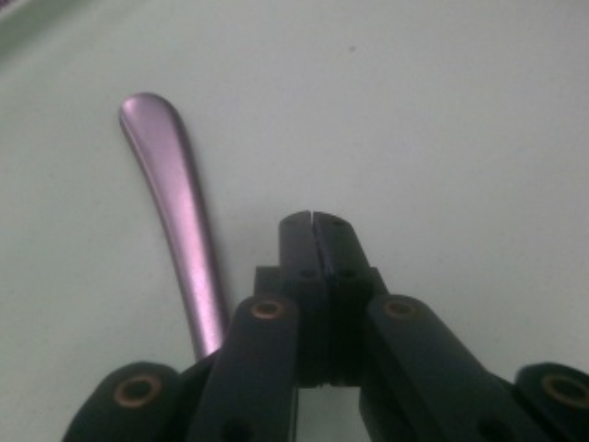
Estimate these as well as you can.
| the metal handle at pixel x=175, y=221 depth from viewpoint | 12 centimeters |
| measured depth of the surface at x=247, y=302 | 7 centimeters |
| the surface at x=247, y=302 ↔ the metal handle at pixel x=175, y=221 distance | 6 centimeters |
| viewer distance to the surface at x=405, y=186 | 14 centimeters |
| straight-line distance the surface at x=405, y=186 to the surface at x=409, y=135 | 2 centimeters |
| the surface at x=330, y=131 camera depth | 14 centimeters |
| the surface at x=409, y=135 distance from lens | 15 centimeters |
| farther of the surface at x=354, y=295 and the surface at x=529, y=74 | the surface at x=529, y=74 |
